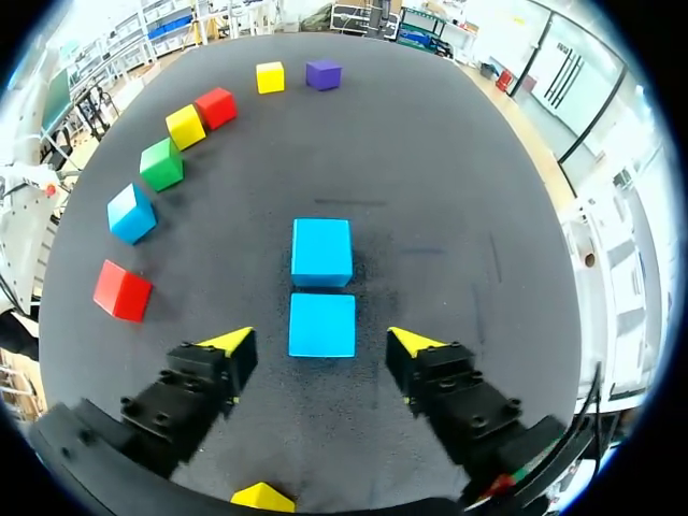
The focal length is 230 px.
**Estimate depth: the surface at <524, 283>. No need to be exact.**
~0.14 meters.

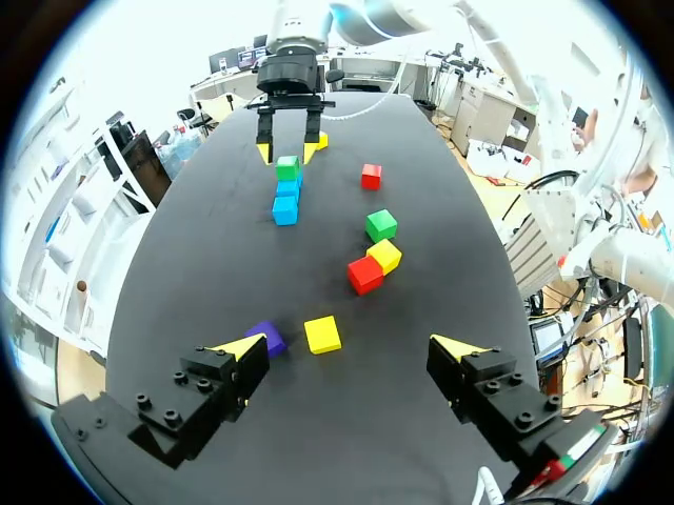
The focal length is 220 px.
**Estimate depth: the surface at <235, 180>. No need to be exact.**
~0.38 meters.

